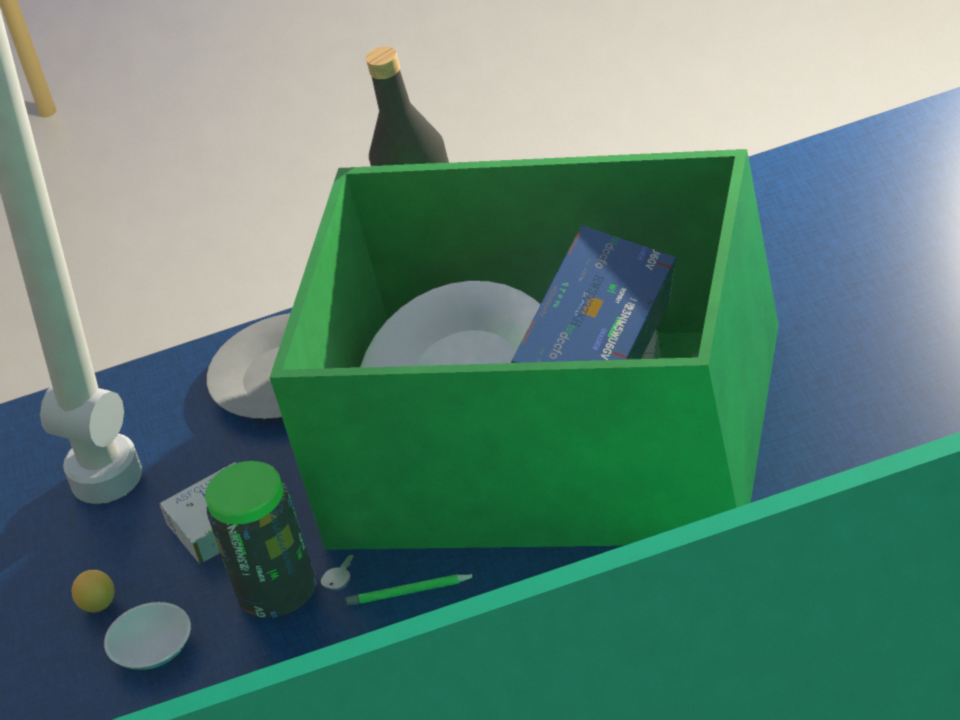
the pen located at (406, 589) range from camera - 2.9 meters.
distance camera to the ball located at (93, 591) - 2.9 meters.
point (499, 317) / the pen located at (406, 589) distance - 0.3 meters.
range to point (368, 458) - 2.9 meters.
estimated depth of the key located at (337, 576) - 2.9 meters.
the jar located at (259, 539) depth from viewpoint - 2.8 meters.
